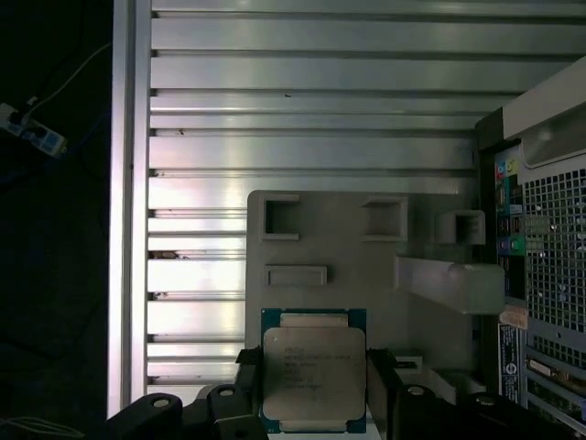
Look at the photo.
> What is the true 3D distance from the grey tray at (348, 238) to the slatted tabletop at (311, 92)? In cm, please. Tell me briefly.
Somewhere around 15 cm.
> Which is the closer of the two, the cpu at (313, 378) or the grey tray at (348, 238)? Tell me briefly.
Should be the cpu.
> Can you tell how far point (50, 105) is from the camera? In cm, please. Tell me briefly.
116 cm or so.
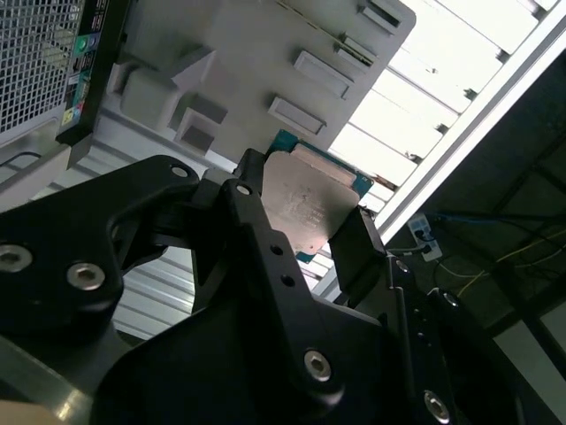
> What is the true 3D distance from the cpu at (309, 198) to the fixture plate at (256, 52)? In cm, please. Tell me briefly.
Somewhere around 23 cm.
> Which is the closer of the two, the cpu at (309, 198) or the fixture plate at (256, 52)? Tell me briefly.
Should be the cpu.
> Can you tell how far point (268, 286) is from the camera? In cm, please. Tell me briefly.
7 cm or so.
